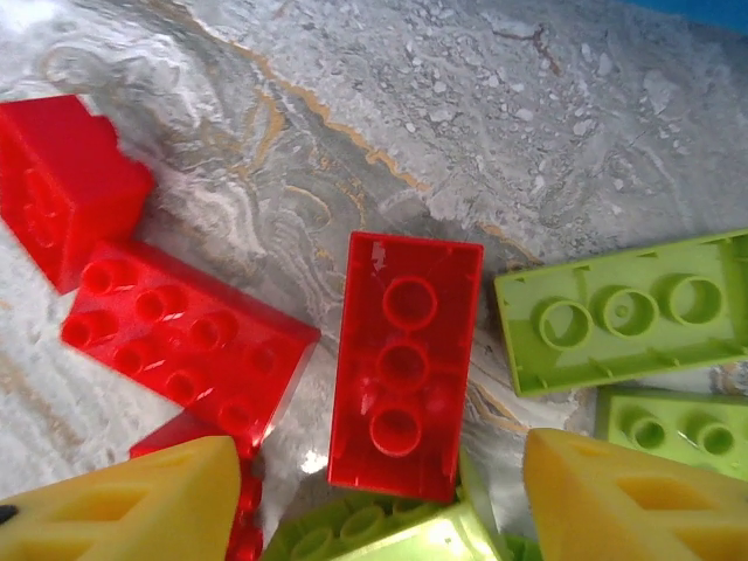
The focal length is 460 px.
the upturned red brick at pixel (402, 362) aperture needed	3 cm
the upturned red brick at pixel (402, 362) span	6 cm
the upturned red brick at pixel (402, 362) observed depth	11 cm
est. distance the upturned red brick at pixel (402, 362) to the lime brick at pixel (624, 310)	6 cm
